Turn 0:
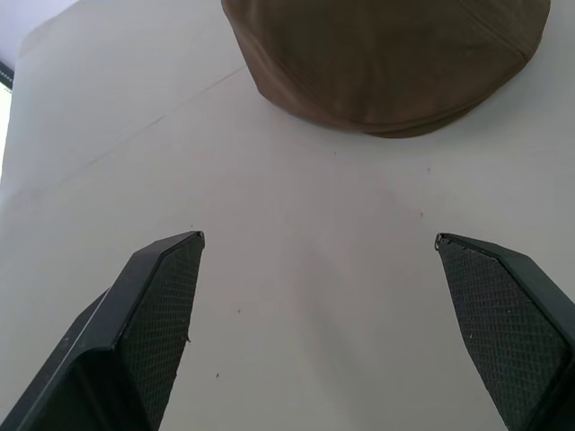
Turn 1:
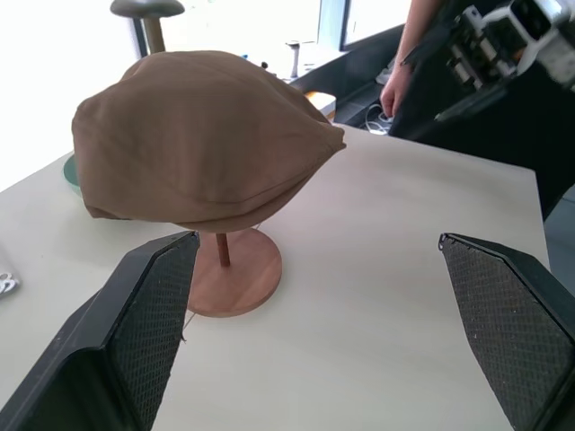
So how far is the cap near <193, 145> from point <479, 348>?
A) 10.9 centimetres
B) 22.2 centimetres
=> B
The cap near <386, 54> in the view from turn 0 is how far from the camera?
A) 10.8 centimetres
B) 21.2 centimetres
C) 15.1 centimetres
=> B
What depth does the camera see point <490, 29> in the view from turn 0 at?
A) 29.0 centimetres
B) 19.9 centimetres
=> B
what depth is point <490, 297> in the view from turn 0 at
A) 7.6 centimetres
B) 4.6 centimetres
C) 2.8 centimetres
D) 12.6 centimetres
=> A
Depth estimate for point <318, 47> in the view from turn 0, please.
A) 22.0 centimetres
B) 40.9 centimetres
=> A
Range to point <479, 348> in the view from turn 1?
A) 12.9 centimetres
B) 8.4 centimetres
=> B
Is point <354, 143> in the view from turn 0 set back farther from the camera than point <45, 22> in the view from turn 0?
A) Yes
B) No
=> B
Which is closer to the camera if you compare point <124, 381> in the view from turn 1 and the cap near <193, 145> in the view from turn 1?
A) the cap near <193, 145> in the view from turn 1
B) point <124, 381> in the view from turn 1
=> B
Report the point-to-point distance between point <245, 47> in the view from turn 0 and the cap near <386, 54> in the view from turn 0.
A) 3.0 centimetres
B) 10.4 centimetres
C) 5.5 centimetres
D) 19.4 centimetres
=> B
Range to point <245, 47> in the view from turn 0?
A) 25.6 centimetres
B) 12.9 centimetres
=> A
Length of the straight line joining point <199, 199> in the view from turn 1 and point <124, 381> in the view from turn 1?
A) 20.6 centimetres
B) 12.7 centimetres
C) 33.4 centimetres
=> A
